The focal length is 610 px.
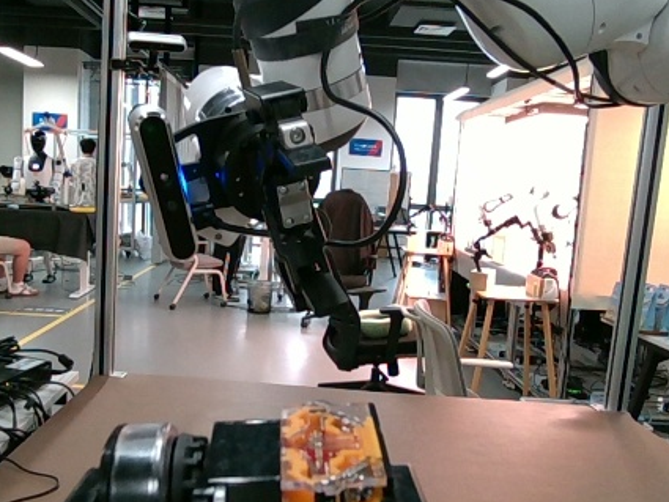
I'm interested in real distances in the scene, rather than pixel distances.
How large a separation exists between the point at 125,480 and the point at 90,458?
96.9 cm

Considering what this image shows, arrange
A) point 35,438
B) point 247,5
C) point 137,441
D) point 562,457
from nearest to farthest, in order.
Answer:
point 137,441 < point 247,5 < point 35,438 < point 562,457

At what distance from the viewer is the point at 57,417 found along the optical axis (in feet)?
3.748

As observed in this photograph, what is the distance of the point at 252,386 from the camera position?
4.715 feet

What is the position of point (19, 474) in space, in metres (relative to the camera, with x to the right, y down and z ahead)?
(-0.490, 0.349, 0.906)

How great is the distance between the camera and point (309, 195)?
458mm

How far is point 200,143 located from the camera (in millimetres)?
453

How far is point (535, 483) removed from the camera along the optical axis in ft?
3.425

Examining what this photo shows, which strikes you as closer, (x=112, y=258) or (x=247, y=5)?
(x=247, y=5)

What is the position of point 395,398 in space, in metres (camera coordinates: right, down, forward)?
(0.142, 0.347, 1.439)

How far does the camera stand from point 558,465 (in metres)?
1.135

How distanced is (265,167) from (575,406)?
4.205 feet

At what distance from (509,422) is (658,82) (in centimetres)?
92.5

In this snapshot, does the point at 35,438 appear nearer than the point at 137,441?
No

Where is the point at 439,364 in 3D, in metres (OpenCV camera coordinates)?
(0.303, 0.329, 1.792)

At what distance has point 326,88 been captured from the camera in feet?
1.659

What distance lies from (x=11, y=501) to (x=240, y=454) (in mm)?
874

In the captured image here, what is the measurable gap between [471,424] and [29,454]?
34.25 inches

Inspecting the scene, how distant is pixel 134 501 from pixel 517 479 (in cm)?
105.0

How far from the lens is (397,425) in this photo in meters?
1.264

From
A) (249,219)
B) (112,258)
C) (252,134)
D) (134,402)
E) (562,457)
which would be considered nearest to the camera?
(252,134)

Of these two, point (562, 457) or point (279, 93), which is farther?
point (562, 457)

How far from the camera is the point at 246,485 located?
0.131 m
